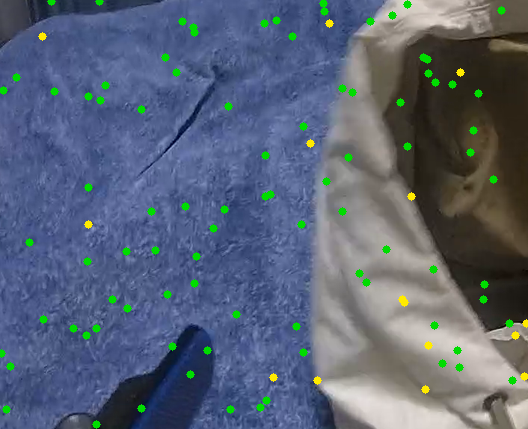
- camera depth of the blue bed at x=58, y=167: 18.2 in.
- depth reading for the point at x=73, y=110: 21.1 in.
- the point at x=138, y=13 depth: 28.3 in.
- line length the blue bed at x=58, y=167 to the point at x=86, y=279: 7.4 in.
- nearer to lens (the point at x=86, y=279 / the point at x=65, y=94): The point at x=86, y=279.
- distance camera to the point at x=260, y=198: 15.3 in.
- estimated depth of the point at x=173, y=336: 11.8 in.
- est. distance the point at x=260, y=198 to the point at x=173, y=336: 5.6 in.
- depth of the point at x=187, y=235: 14.3 in.
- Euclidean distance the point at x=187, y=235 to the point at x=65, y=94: 13.1 in.
